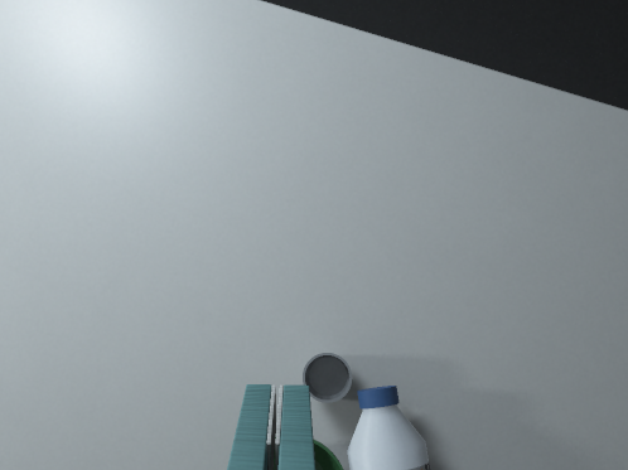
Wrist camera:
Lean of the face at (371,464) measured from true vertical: 62°
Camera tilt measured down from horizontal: 79°
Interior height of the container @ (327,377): 3.2 cm
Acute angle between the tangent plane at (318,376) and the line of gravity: 90°
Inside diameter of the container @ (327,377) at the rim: 3.4 cm
